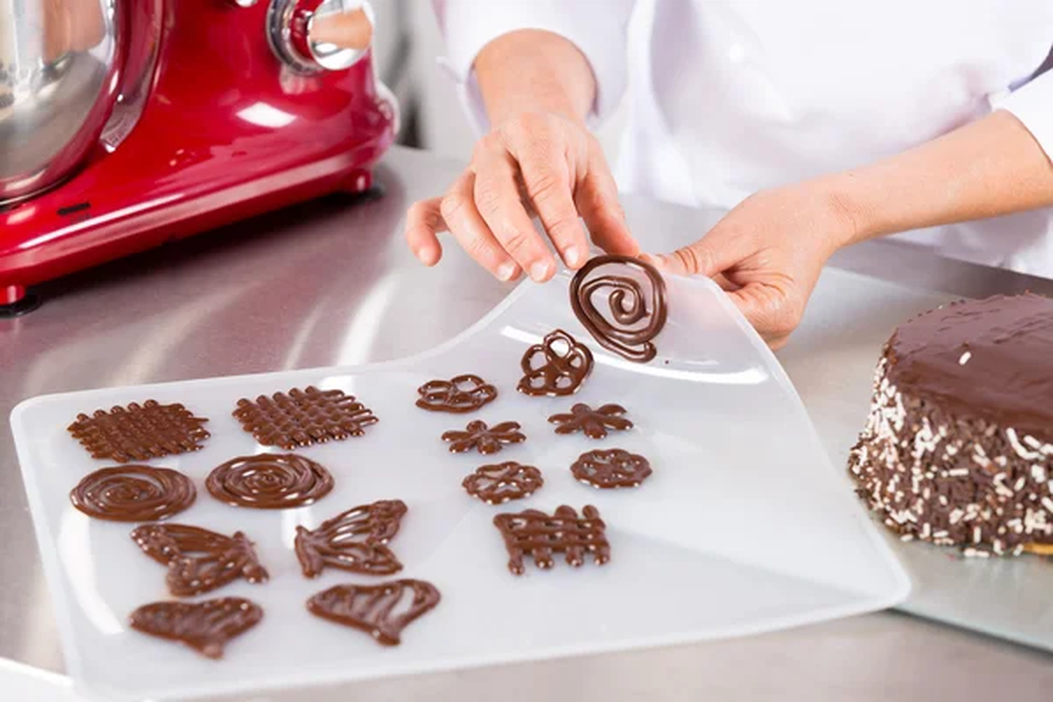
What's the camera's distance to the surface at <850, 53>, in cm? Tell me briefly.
Depth: 112.6 cm.

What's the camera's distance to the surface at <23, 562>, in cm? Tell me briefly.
Depth: 77.0 cm.

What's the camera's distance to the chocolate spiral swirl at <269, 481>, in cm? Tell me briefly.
Depth: 81.4 cm.

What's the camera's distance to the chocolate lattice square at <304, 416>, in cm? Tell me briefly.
Depth: 86.5 cm.

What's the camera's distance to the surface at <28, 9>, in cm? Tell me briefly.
Depth: 88.9 cm.

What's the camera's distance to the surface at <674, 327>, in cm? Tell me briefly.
Depth: 92.6 cm.

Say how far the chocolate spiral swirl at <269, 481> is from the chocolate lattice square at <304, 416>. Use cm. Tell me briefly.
Estimated: 5.8 cm.

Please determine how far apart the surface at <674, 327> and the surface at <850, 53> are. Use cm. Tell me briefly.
About 28.0 cm, straight-line.

